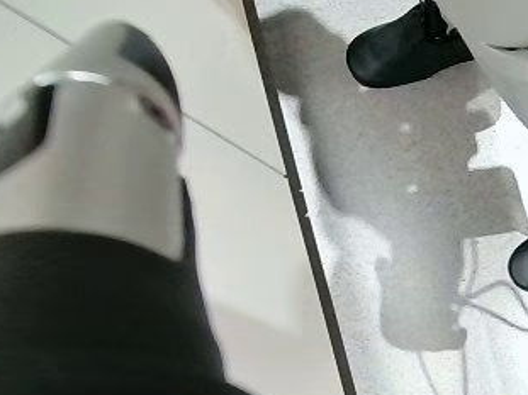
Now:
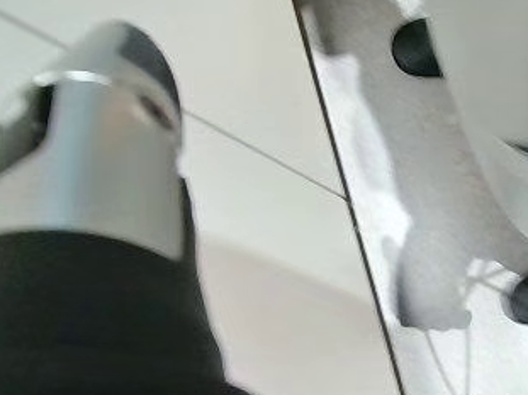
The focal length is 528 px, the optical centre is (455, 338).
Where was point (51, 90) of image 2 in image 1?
on the gripper
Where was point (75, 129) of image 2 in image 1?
on the gripper
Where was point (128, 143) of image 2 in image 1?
on the gripper
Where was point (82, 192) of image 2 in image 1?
on the gripper
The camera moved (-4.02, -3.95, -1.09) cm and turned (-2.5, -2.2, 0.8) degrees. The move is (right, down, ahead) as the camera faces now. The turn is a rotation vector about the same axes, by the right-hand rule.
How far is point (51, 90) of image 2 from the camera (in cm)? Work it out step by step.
In image 1: it moves with the camera, so can't triangulate
Depth ≈ 7.1 cm
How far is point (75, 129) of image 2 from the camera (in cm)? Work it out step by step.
In image 1: it moves with the camera, so can't triangulate
Depth ≈ 6.9 cm
